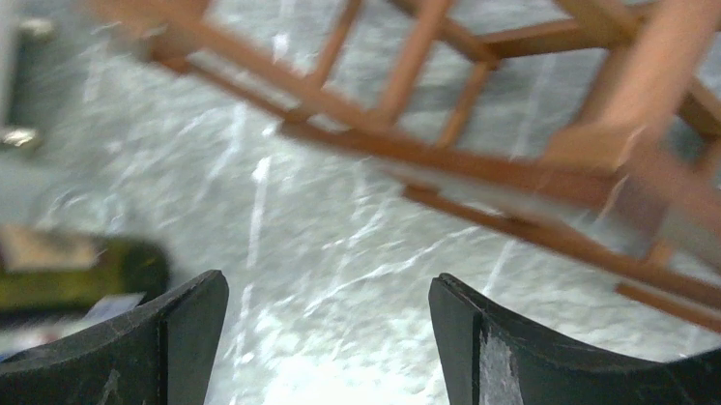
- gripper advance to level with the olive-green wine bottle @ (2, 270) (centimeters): 6
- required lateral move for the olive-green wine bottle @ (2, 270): left
